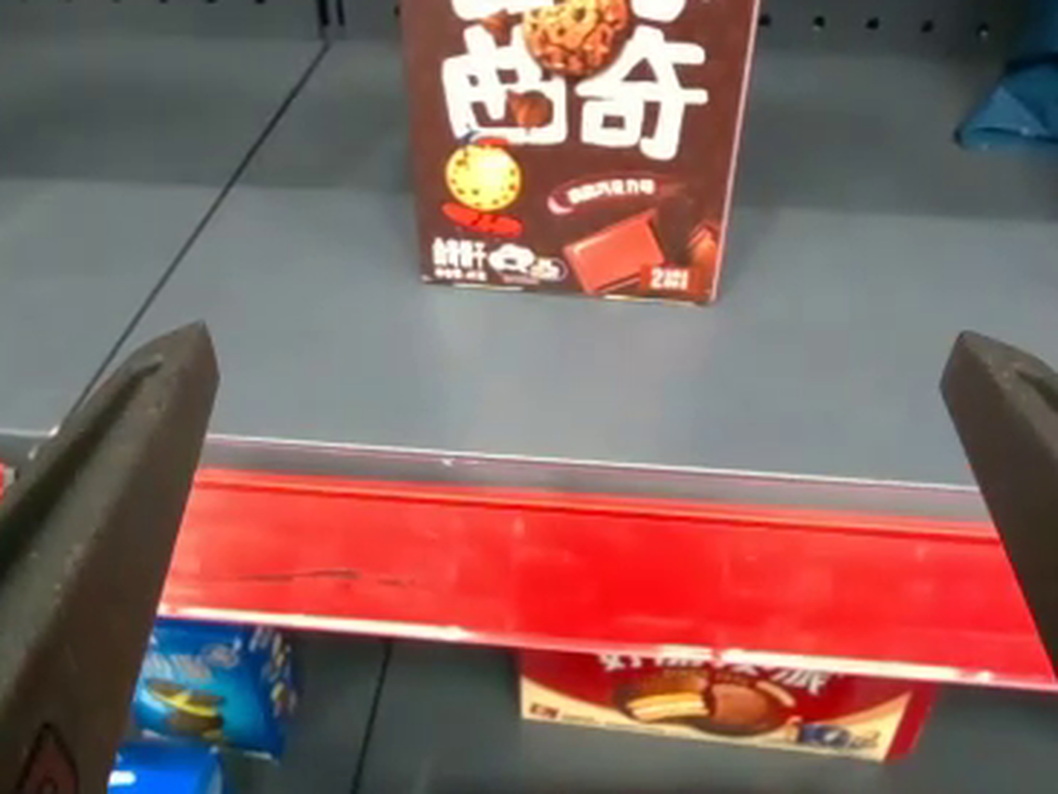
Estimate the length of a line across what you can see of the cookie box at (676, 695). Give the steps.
Physical size ~ 26.5 cm
Edge pixels: (520, 677), (920, 724)
Size in the image = sqrt((920 - 520)**2 + (724 - 677)**2) = 403 px
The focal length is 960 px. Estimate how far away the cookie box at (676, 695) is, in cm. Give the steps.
Depth = focal length * physical size / size in the image = 960 * 26.5 / 403 = 63.1 cm
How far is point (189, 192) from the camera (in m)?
0.35
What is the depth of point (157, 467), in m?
0.10
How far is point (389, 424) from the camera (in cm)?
25.5
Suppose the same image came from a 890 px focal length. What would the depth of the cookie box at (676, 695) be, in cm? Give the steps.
Depth = focal length * physical size / size in the image = 890 * 26.5 / 403 = 58.5 cm
